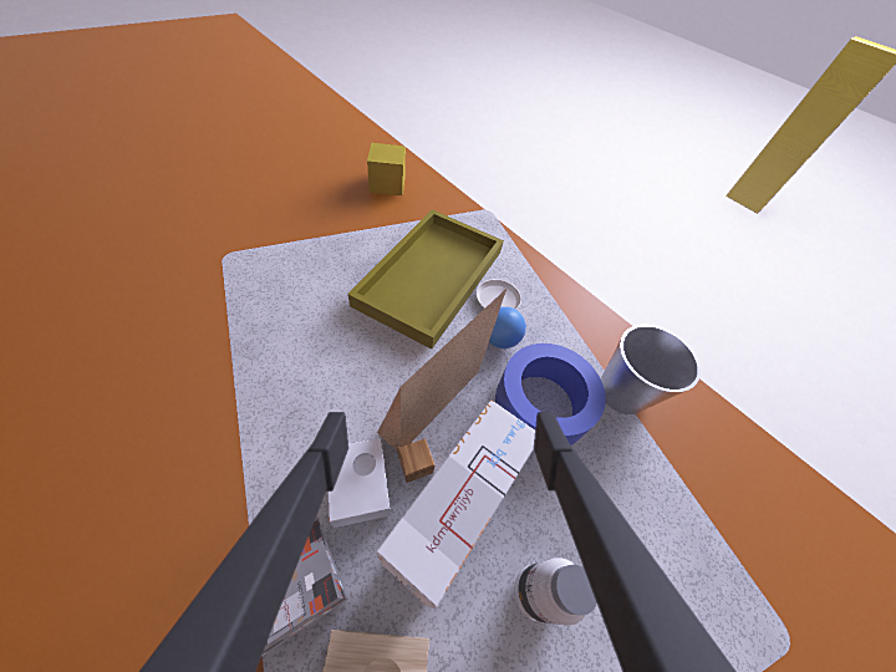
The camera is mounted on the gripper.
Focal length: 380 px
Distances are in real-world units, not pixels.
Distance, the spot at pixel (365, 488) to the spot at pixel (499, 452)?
0.14 m
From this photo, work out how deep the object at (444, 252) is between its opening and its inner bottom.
0.02 m
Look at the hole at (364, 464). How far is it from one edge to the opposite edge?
0.02 m
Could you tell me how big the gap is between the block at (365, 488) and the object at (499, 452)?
0.02 m
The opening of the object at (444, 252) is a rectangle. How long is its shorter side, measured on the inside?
0.11 m
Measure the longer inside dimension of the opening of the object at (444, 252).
0.20 m
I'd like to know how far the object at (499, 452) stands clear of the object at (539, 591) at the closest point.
0.05 m
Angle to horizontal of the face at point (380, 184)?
90°
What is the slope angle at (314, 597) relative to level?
42°
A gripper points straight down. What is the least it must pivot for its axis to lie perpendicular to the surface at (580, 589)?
0°
